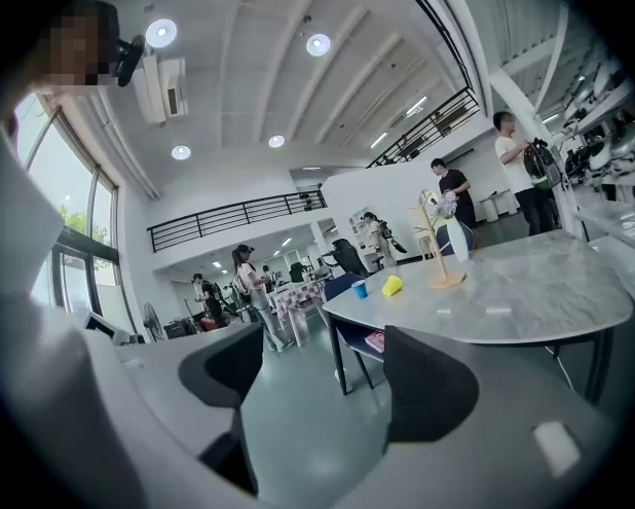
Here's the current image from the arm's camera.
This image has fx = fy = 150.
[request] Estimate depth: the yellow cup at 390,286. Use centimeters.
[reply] About 63.6cm
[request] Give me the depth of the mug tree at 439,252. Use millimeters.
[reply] About 505mm
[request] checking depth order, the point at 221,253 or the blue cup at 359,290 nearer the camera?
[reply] The blue cup at 359,290
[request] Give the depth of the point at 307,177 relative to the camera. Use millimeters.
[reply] About 5954mm
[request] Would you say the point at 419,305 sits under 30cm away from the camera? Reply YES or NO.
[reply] NO
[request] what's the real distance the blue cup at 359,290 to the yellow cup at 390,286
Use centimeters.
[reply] About 17.2cm
